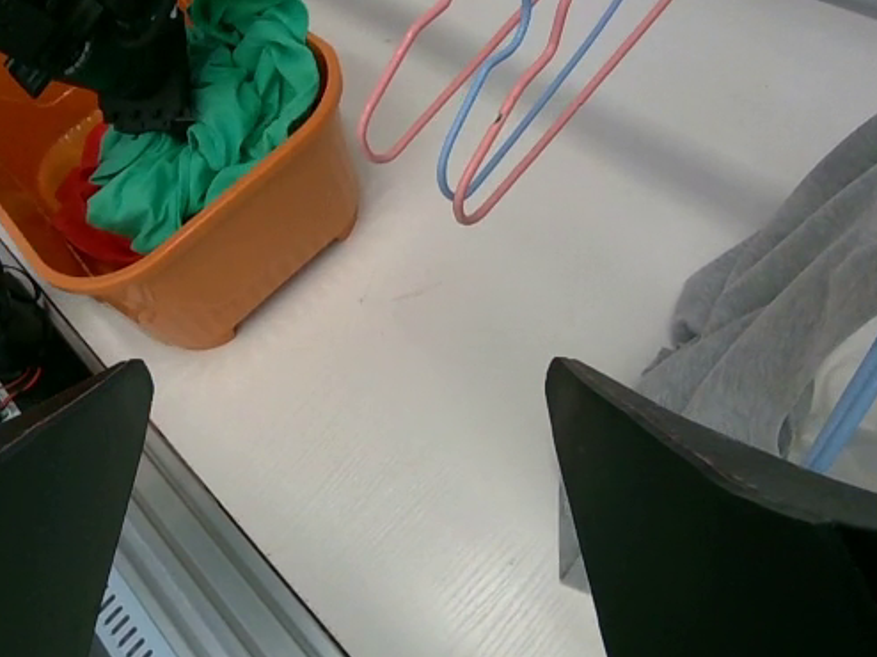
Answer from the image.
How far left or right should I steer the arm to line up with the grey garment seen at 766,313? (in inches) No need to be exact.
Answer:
Close to 8 in right.
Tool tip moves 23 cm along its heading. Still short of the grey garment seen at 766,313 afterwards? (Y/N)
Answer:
N.
